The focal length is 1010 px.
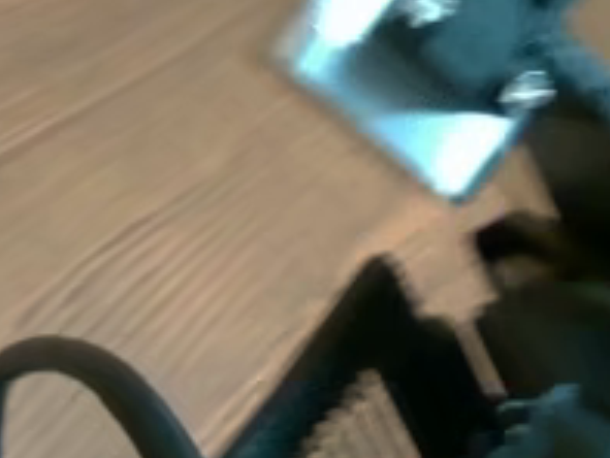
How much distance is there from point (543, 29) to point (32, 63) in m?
0.594

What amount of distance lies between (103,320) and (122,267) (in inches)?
1.79

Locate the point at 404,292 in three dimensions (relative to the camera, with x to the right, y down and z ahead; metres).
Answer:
(0.022, 0.015, 0.226)

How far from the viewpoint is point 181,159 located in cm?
71.8

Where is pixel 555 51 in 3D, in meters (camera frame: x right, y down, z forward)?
(0.037, -0.026, 0.155)

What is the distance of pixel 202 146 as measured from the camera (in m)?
0.740

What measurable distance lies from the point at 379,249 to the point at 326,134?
11.5 centimetres

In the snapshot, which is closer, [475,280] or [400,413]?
[400,413]

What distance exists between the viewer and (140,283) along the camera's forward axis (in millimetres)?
626

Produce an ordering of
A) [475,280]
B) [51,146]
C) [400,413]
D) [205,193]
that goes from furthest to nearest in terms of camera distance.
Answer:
[475,280], [205,193], [51,146], [400,413]

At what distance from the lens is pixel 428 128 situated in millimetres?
156

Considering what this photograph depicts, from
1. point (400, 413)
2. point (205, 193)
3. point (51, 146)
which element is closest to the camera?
point (400, 413)

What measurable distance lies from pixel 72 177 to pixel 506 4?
0.530m

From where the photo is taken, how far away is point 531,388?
156mm

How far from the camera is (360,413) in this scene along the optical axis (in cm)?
22.8

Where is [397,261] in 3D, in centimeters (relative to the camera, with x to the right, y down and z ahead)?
(7.0, 2.6, 78.0)

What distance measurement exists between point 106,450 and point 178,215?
197 millimetres

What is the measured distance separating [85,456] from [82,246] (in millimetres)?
146

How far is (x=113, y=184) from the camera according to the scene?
0.667 metres

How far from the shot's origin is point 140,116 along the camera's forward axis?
28.52 inches

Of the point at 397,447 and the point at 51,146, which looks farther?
the point at 51,146

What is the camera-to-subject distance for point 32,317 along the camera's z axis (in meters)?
0.566

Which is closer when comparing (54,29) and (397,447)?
(397,447)
